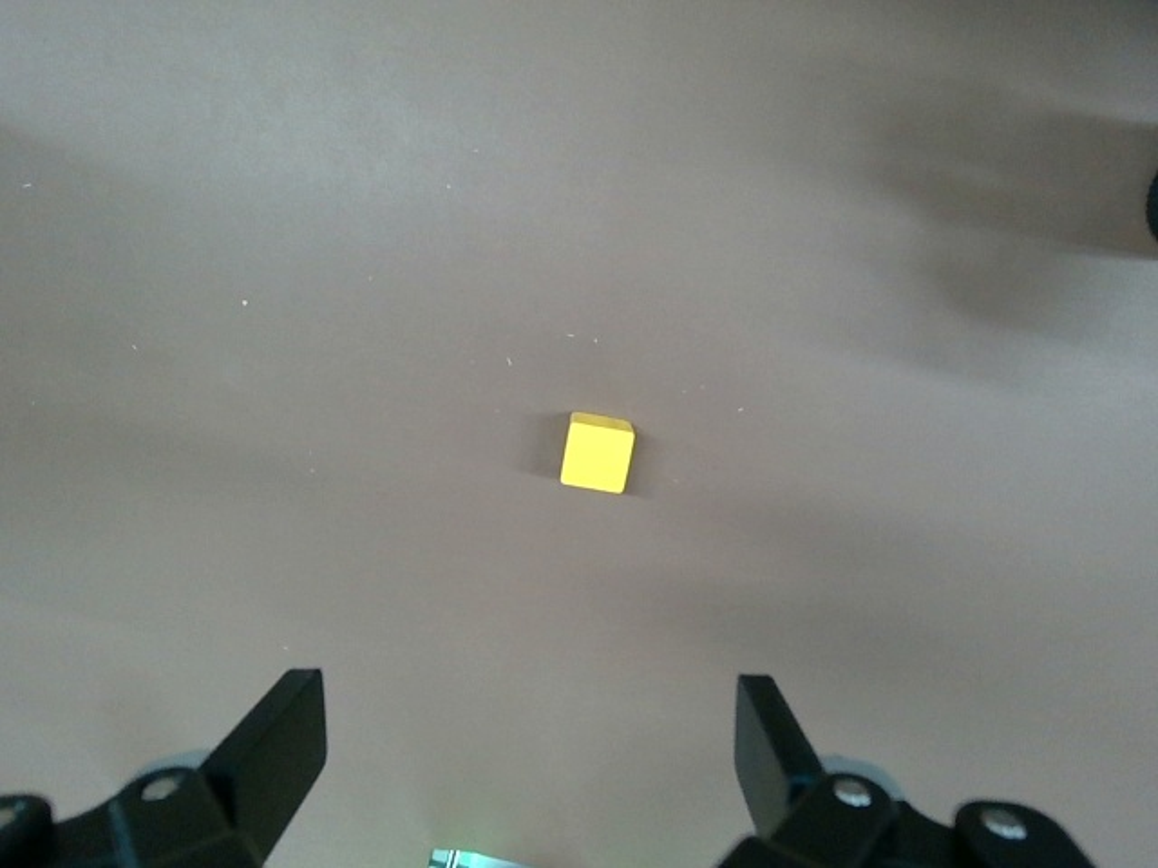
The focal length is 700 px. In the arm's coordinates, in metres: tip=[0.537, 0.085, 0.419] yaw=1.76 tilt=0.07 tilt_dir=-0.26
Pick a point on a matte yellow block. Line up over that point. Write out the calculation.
Matte yellow block: at (597, 456)
Going straight down, the gripper lands at: (579, 425)
Error right in the picture: about 0.014 m
Error up in the picture: about -0.024 m
Picture right, in the arm's axes = (cos(yaw), sin(yaw)) = (cos(1.76), sin(1.76)) = (-0.188, 0.982)
Picture up, in the arm's axes = (-sin(yaw), cos(yaw)) = (-0.982, -0.188)
Move = error right * picture right + error up * picture up = 0.014 * (-0.188, 0.982) + (-0.024) * (-0.982, -0.188) = (0.021, 0.018) m
Goal = tip + move = (0.537, 0.085) + (0.021, 0.018) = (0.558, 0.103) m
Distance to move = sqrt(0.021^2 + 0.018^2) = 0.028 m
Lined up before the move (within 0.02 m)? 0.028 >= 0.02, so no
